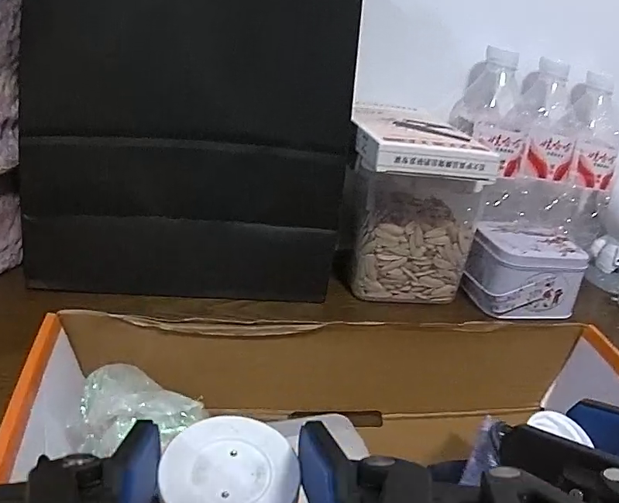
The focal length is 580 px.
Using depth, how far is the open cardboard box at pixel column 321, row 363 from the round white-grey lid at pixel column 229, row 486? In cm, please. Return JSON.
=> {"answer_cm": 19.8}
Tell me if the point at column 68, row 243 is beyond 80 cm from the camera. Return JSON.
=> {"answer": false}
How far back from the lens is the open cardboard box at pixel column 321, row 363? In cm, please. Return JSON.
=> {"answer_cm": 32.3}
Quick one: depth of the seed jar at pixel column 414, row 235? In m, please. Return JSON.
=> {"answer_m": 0.469}
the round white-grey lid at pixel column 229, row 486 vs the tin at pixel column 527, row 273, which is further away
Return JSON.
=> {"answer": "tin"}
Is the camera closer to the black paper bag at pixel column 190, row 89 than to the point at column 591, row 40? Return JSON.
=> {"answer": true}
